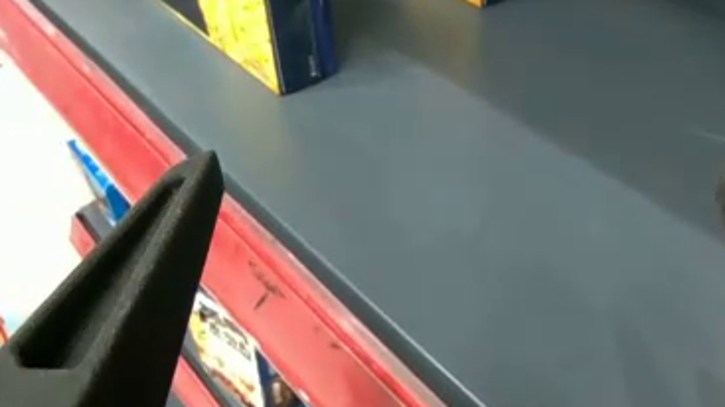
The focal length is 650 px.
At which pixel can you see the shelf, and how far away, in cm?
[550, 216], 27.2 cm

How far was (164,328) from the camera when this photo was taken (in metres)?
0.10

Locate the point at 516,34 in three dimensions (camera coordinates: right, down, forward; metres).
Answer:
(0.091, -0.100, 0.375)

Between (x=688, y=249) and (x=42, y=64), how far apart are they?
0.38m

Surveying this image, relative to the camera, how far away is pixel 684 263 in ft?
0.81

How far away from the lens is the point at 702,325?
0.753 feet

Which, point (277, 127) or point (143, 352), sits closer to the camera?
point (143, 352)

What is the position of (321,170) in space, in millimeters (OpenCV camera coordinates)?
(-18, -15, 305)

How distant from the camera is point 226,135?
0.33 metres

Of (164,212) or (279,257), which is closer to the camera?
(164,212)

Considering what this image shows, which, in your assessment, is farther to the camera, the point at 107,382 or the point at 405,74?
the point at 405,74

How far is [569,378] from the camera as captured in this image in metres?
0.22

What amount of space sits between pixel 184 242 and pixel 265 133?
0.22m

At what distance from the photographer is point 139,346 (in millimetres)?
90

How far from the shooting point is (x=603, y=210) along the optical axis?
10.68 inches

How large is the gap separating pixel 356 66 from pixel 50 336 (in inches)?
11.56

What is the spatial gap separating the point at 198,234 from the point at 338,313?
0.471ft

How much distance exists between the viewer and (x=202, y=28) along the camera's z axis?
15.34 inches
